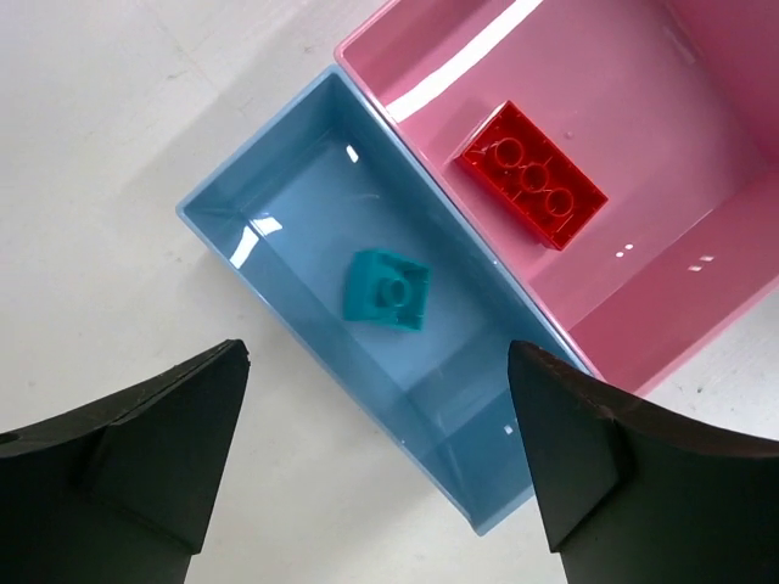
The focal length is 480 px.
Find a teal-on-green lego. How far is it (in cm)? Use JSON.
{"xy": [387, 285], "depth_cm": 21.7}
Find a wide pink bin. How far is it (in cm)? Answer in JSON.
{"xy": [655, 91], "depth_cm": 22.9}
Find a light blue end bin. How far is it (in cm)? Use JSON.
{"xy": [325, 185], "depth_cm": 22.9}
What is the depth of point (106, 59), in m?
0.218
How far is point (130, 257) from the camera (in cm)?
23.4
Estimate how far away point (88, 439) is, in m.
0.075
